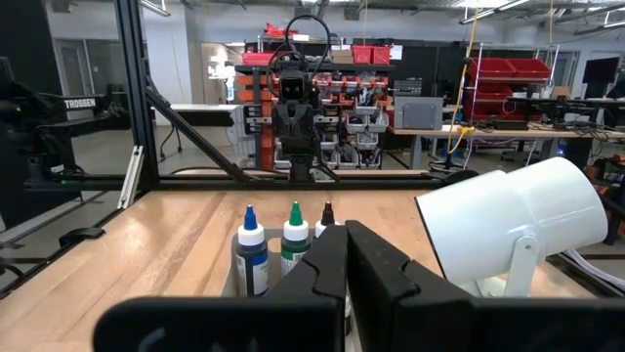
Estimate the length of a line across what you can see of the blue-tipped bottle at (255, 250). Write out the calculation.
True size ~ 3.0 cm
Opposite edges: (236, 250), (267, 250)
Apparent size = 267 - 236 = 31 px
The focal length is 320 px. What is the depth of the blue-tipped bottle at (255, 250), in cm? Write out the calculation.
Depth = focal length * true size / apparent size = 320 * 3.0 / 31 = 31.0 cm
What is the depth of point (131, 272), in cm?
43.0
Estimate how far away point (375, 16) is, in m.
4.665
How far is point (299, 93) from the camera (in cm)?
58.9
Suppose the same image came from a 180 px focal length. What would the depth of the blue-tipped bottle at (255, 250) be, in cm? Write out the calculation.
Depth = focal length * true size / apparent size = 180 * 3.0 / 31 = 17.4 cm
